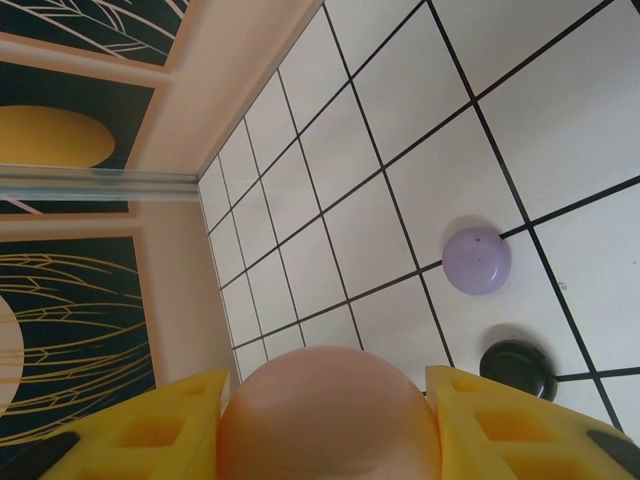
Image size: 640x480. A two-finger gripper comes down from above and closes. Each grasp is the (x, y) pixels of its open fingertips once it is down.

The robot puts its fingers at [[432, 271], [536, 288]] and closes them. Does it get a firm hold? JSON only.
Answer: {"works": true}

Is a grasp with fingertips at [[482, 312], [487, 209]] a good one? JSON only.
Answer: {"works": true}

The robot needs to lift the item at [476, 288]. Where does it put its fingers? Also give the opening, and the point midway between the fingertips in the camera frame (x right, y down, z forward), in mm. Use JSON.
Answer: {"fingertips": [[469, 214], [489, 308]], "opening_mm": 70, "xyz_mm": [118, 12, 289]}

